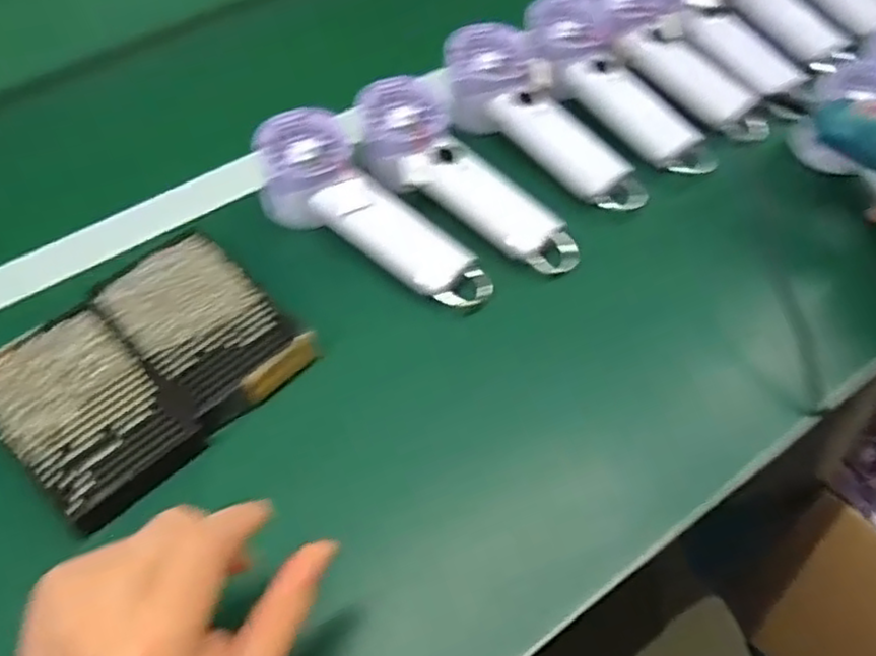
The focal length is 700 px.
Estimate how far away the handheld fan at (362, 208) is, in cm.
51.7
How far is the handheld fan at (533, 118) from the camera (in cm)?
56.7
